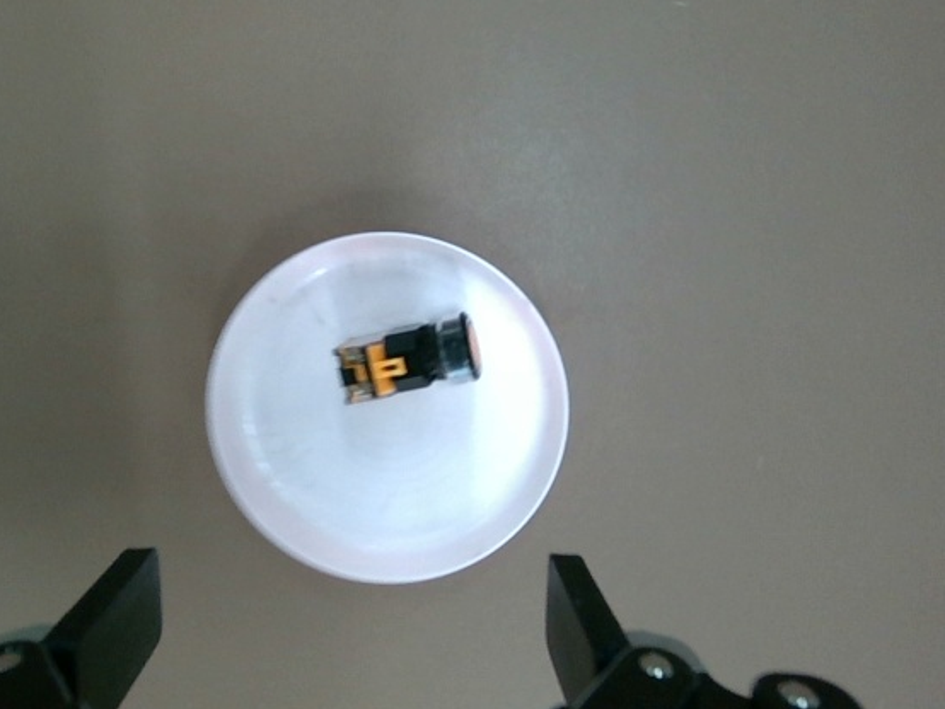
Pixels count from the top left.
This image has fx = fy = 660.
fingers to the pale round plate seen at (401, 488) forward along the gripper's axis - 19 centimeters
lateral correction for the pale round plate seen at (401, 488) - Right
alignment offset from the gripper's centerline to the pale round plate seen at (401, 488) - Right by 1 centimeter, then down by 5 centimeters
